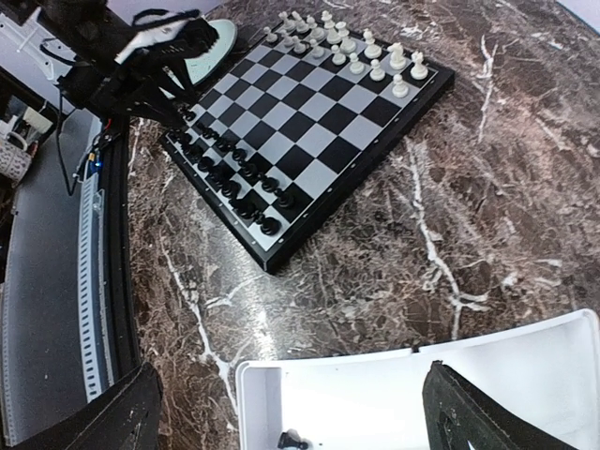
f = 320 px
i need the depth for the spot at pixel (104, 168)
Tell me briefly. About 0.495 m from the camera.
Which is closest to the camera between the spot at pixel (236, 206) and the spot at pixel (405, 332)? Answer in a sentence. The spot at pixel (405, 332) is in front.
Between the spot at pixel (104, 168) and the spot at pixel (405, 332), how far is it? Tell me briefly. Somewhere around 0.527 m.
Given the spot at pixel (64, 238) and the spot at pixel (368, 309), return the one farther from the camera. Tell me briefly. Probably the spot at pixel (64, 238).
